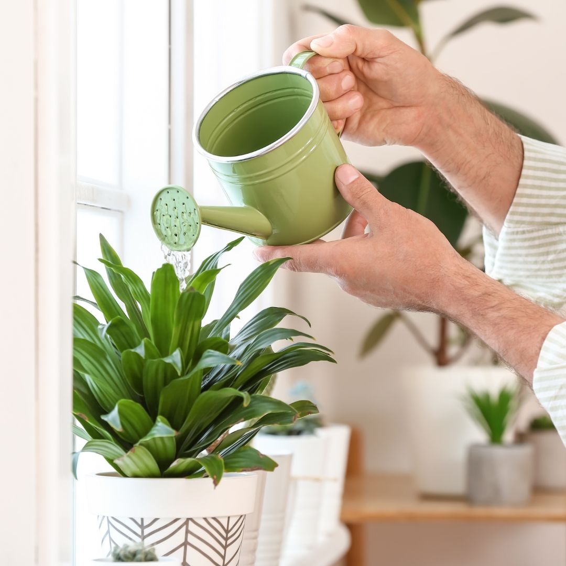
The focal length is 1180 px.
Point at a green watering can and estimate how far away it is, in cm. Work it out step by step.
Location: (263, 164)
Endpoints: (188, 249), (317, 86)
Span in pixels = √((317 − 188)² + (249 − 86)²) = 208 px
Real span ≈ 21.3 cm
Depth = focal length × real span / span in pixels = 1180 × 21.3 / 208 = 120.8 cm
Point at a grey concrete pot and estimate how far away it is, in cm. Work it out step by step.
Location: (500, 474)
Endpoints: (467, 482), (532, 466)
Span in pixels = √((532 − 467)² + (482 − 466)²) = 67 px
Real span ≈ 12.0 cm
Depth = focal length × real span / span in pixels = 1180 × 12.0 / 67 = 211.3 cm
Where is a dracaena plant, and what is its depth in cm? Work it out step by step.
Location: (179, 370)
Endpoints: (75, 355), (315, 407)
Span in pixels = √((315 − 75)² + (407 − 355)²) = 246 px
Real span ≈ 23.2 cm
Depth = focal length × real span / span in pixels = 1180 × 23.2 / 246 = 111.3 cm
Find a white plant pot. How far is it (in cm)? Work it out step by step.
Location: (444, 422)
Endpoints: (430, 494), (457, 366)
Span in pixels = √((457 − 430)² + (494 − 366)²) = 131 px
Real span ≈ 24.7 cm
Depth = focal length × real span / span in pixels = 1180 × 24.7 / 131 = 222.5 cm
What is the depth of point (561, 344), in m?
1.218
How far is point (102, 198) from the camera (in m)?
1.415
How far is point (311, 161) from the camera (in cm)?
118.6
